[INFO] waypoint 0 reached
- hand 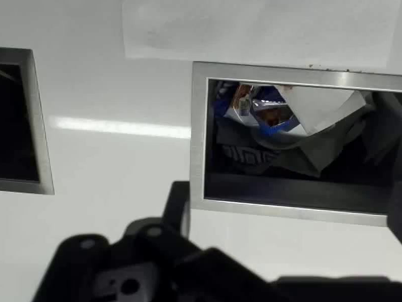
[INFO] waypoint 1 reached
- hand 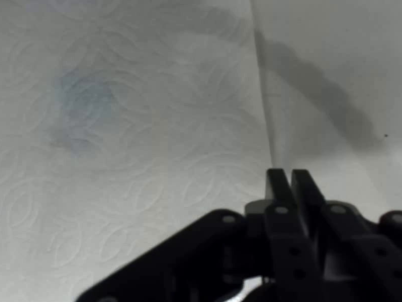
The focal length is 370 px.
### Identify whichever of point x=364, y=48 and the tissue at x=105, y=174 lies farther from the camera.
The tissue at x=105, y=174

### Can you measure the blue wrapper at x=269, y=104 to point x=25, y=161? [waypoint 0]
35.2 centimetres

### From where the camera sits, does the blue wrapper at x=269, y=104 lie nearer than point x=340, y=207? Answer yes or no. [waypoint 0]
No

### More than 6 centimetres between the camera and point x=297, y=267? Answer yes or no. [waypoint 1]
Yes

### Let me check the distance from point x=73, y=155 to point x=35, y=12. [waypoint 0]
17.0 centimetres

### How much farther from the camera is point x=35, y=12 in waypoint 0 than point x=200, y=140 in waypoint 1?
22.1 centimetres

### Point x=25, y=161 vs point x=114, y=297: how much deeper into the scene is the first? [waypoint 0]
38.2 centimetres

